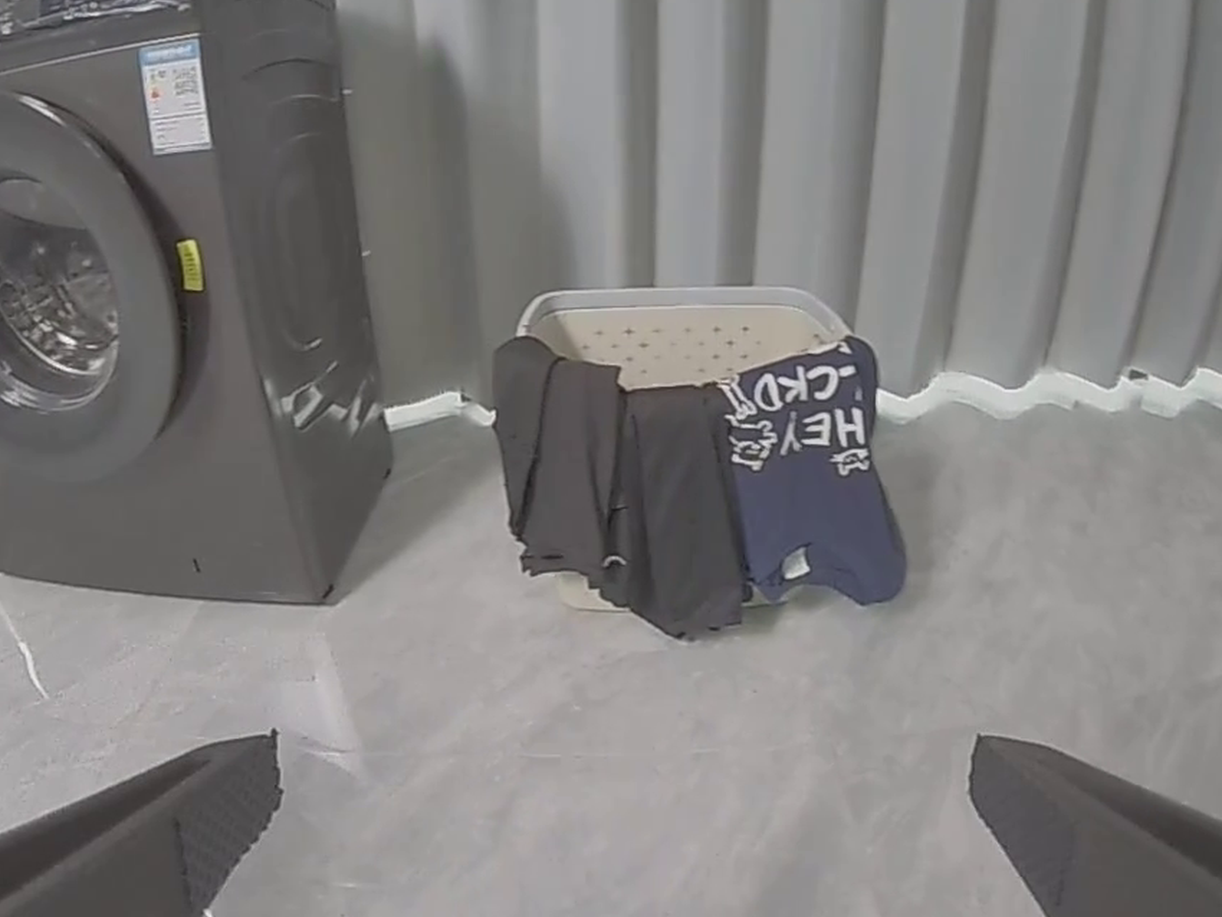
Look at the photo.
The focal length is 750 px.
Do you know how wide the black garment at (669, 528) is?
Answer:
About 132 mm.
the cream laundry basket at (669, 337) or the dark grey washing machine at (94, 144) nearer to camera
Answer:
The dark grey washing machine.
